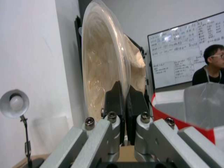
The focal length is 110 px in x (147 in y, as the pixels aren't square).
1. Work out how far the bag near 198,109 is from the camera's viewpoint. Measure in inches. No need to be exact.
14
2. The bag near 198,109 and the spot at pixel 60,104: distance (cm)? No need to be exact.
85
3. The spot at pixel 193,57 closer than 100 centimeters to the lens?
no
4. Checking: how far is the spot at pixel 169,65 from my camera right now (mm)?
2329
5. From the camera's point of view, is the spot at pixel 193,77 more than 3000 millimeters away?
no
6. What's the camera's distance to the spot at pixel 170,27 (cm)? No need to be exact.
237
